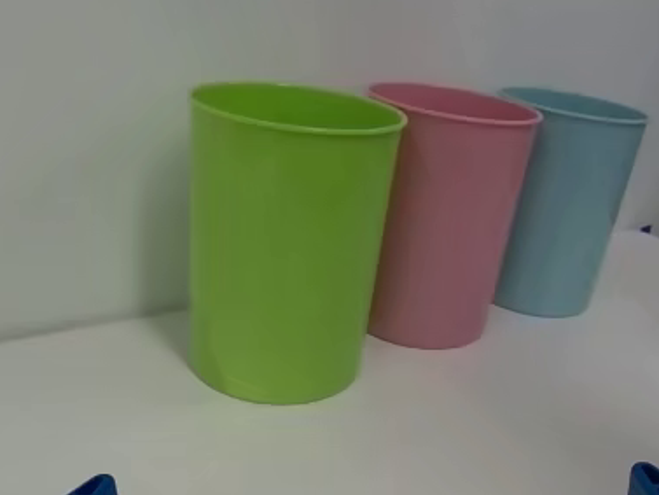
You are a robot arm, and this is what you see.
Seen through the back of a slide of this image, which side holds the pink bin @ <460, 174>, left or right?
left

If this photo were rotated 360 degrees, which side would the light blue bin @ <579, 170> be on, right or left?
right

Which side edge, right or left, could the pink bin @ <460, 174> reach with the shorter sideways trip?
right

